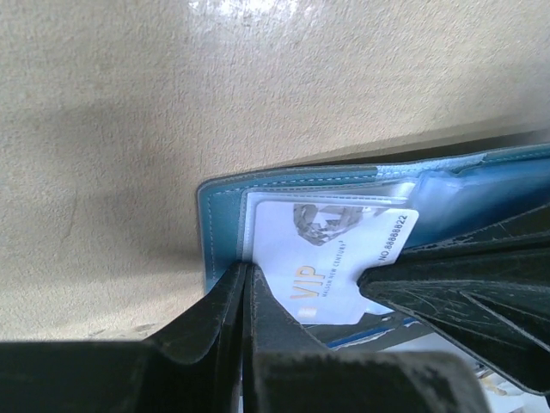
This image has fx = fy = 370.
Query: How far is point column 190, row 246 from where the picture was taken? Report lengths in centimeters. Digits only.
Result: 13.1
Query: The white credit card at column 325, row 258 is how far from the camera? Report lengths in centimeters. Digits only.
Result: 14.4
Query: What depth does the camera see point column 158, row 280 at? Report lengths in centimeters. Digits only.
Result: 14.0
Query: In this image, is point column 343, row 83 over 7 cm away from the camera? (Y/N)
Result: Y
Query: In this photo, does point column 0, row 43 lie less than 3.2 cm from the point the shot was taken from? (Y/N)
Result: N
